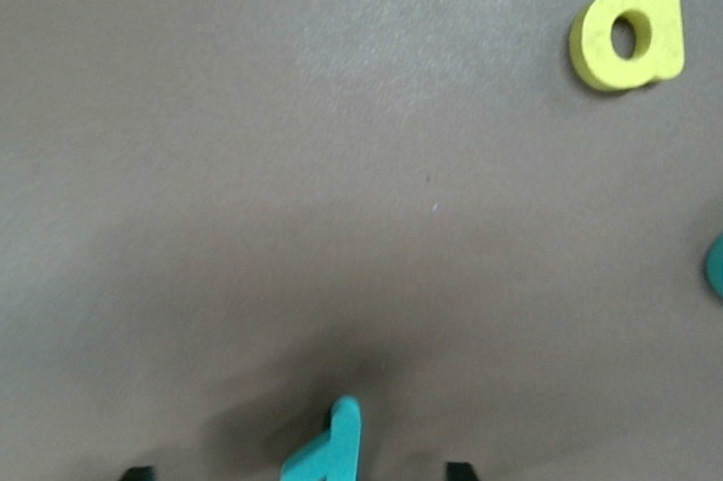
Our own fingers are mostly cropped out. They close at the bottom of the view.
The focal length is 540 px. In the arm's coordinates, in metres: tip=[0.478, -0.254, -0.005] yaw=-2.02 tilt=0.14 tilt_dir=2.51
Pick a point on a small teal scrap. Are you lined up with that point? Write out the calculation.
Small teal scrap: at (330, 457)
Spot straight below the gripper: (302, 479)
Gap right in the picture ≈ 0.009 m
Gap up in the picture ≈ 0.011 m
Picture right, in the arm's axes = (cos(yaw), sin(yaw)) = (cos(-2.02), sin(-2.02)) = (-0.434, -0.901)
Picture up, in the arm's axes = (-sin(yaw), cos(yaw)) = (0.901, -0.434)
Move = gap right × picture right + gap up × picture up = 0.009 × (-0.434, -0.901) + 0.011 × (0.901, -0.434) = (0.006, -0.013) m
New position = tip + move = (0.478, -0.254) + (0.006, -0.013) = (0.484, -0.267) m
Length of the move = √(0.006² + (-0.013)²) = 0.014 m
Lined up (within 0.02 m)? 0.014 < 0.02, so yes
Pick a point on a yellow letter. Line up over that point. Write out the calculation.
Yellow letter: at (649, 7)
Spot straight below the gripper: (302, 479)
Gap right in the picture ≈ 0.091 m
Gap up in the picture ≈ 0.132 m
Picture right, in the arm's axes = (cos(yaw), sin(yaw)) = (cos(-2.02), sin(-2.02)) = (-0.434, -0.901)
Picture up, in the arm's axes = (-sin(yaw), cos(yaw)) = (0.901, -0.434)
Move = gap right × picture right + gap up × picture up = 0.091 × (-0.434, -0.901) + 0.132 × (0.901, -0.434) = (0.079, -0.139) m
New position = tip + move = (0.478, -0.254) + (0.079, -0.139) = (0.557, -0.393) m
Length of the move = √(0.079² + (-0.139)²) = 0.160 m
Lined up before moving (within 0.02 m)? 0.160 ≥ 0.02, so no
